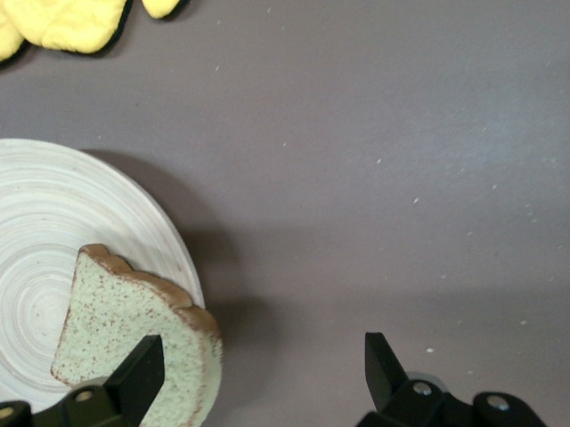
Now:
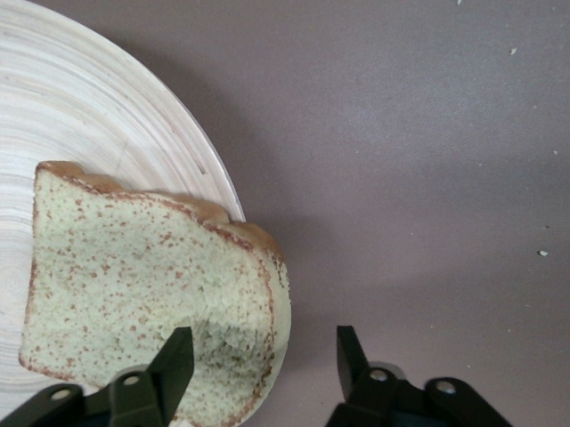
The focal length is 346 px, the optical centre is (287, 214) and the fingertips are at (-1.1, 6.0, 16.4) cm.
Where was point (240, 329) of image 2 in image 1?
[184, 379]
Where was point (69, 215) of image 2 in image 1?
[94, 284]
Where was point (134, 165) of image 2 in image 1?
[139, 253]
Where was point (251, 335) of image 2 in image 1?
[190, 384]
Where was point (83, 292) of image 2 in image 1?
[96, 334]
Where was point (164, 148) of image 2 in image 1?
[158, 249]
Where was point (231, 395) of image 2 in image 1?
[175, 421]
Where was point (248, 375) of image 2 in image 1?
[186, 410]
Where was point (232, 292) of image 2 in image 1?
[183, 354]
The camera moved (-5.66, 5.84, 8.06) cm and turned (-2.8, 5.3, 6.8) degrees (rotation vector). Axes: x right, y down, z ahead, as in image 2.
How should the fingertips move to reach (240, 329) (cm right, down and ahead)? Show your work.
Same point in image 1: (184, 379)
Lens distortion: small
With the camera's turn undone = (184, 379) rotated by (2.8, -5.3, -6.8) degrees = (171, 376)
Disparity in x = 171 - 240 = -69 px
Pixels from centre = 171 - 287 = -116 px
Depth = (focal length * move right - pixels from centre * move ahead) / disparity = (346 * (-5.66) - (-116) * 8.06) / (-69) = (-1958.36 - (-934.96)) / (-69) = -1023.4 / (-69) = 14.8 cm
Right of the camera = (x - centre x) * depth / focal length = (240 - 287) * 14.8 / 346 = -2.0 cm
Down from the camera = (y - centre y) * depth / focal length = (329 - 214) * 14.8 / 346 = 4.9 cm
Offset = (right, down, depth) - fingertips = (-2.0, 4.9, 14.8) - (-1.1, 6.0, 16.4) = (-0.9, -1.1, -1.6) cm
Is that point where the fingertips would close? maybe
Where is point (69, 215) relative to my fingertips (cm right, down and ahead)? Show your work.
Same point in image 1: (94, 284)
Lens distortion: small
With the camera's turn undone = (94, 284) rotated by (2.8, -5.3, -6.8) degrees = (61, 295)
Disparity in y = 295 - 215 = 80 px
Pixels from centre = 295 - 214 = 81 px
Depth = (focal length * move down - pixels from centre * move ahead) / disparity = (346 * 5.84 - 81 * 8.06) / 80 = (2020.64 - 652.86) / 80 = 1367.78 / 80 = 17.1 cm
Right of the camera = (x - centre x) * depth / focal length = (69 - 287) * 17.1 / 346 = -10.8 cm
Down from the camera = (y - centre y) * depth / focal length = (215 - 214) * 17.1 / 346 = 0.0 cm
Offset = (right, down, depth) - fingertips = (-10.8, 0.0, 17.1) - (-1.1, 6.0, 16.4) = (-9.7, -6.0, 0.7) cm
Is that point where the fingertips would close? no
